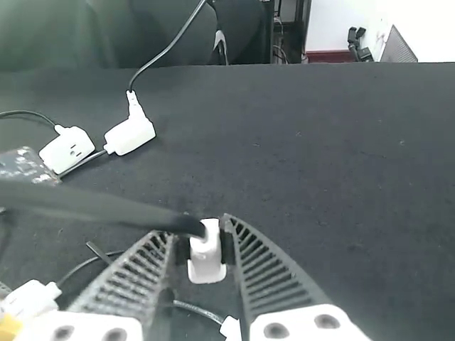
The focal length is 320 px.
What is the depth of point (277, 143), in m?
0.327
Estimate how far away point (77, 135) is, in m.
0.339
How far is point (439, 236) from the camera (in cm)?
24.5
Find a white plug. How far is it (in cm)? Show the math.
Pixel: (68, 148)
Opposite edges: (44, 162), (83, 131)
Apparent span = sqrt((83 - 44)^2 + (162 - 131)^2) = 50 px
Real span: about 5.0 cm
Distance from the camera = focal length * real span / apparent span = 320 * 5.0 / 50 = 32.0 cm
